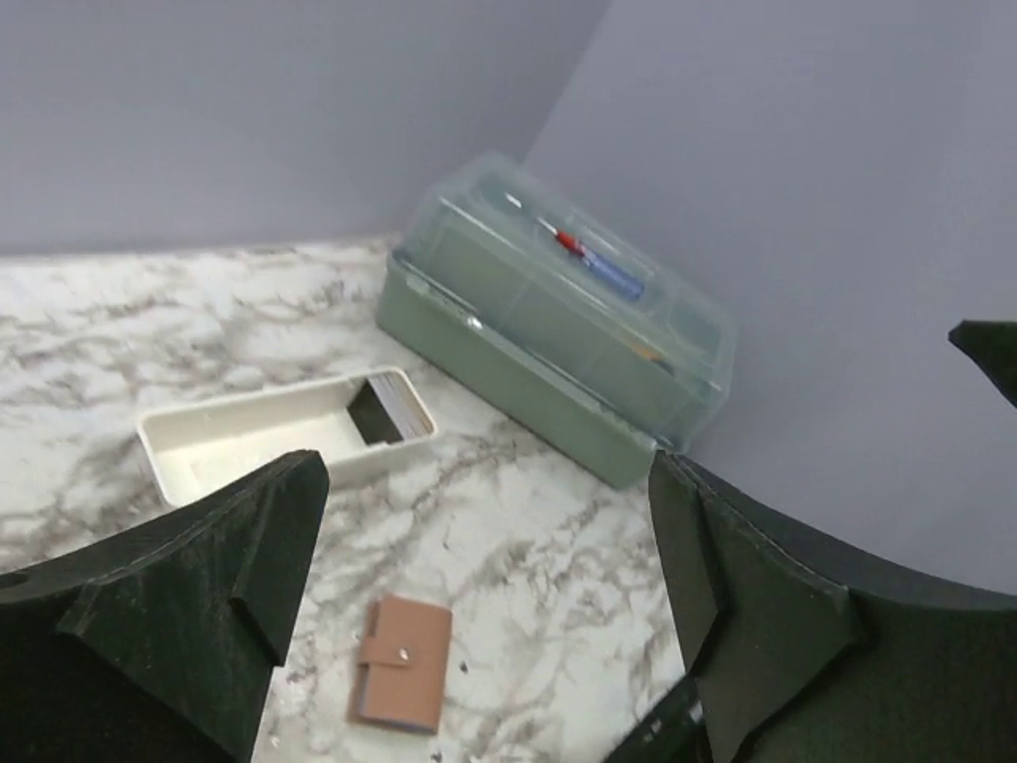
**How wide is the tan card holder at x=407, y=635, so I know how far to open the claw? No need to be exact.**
76 mm

